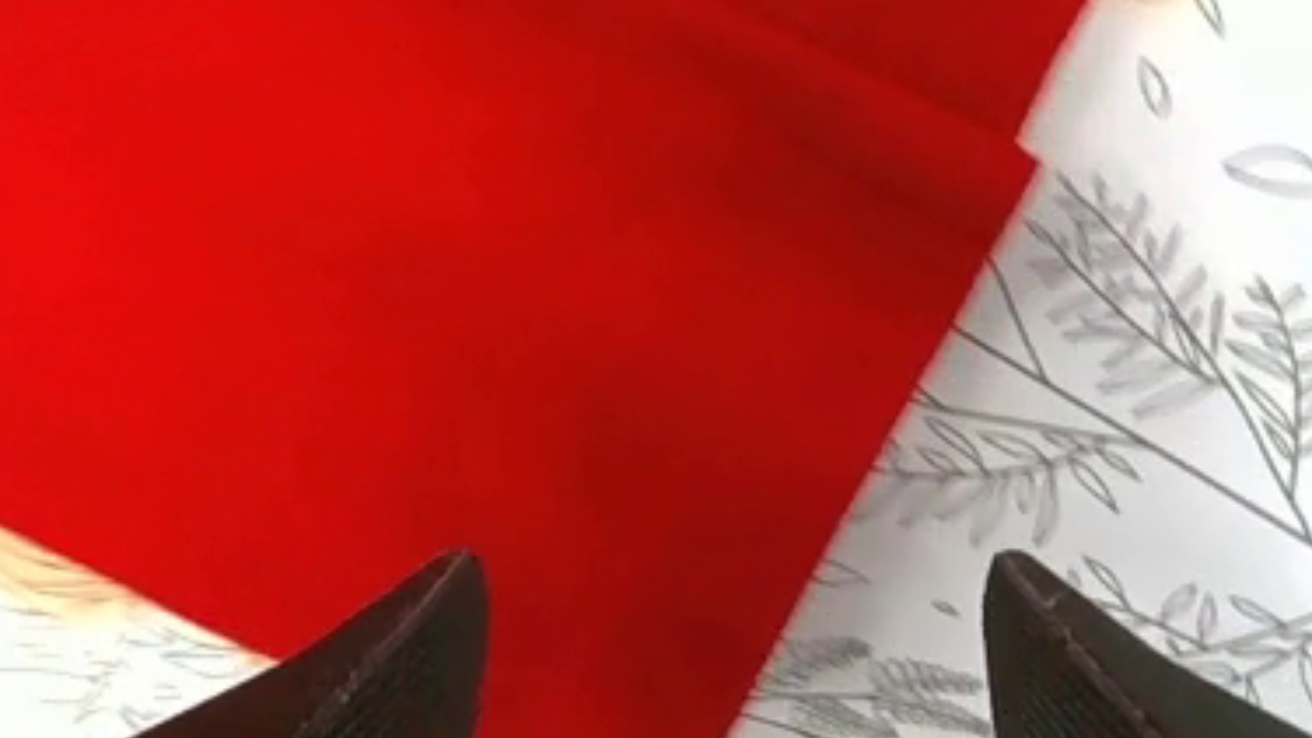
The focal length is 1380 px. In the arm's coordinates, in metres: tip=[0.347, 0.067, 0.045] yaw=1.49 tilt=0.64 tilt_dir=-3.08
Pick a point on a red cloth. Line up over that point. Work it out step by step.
Red cloth: at (316, 64)
Where the gripper would land: (757, 501)
Error right in the image ≈ -0.055 m
Error up in the image ≈ 0.055 m
Image right, in the arm's axes = (cos(yaw), sin(yaw)) = (cos(1.49), sin(1.49)) = (0.081, 0.997)
Image up, in the arm's axes = (-sin(yaw), cos(yaw)) = (-0.997, 0.081)
Move = error right * image right + error up * image up = -0.055 * (0.081, 0.997) + 0.055 * (-0.997, 0.081) = (-0.059, -0.050) m
Target = tip + move = (0.347, 0.067) + (-0.059, -0.050) = (0.288, 0.017) m
Length of the move = sqrt((-0.059)^2 + (-0.050)^2) = 0.077 m
Lined up to begin with (within 0.02 m)? 0.077 >= 0.02, so no
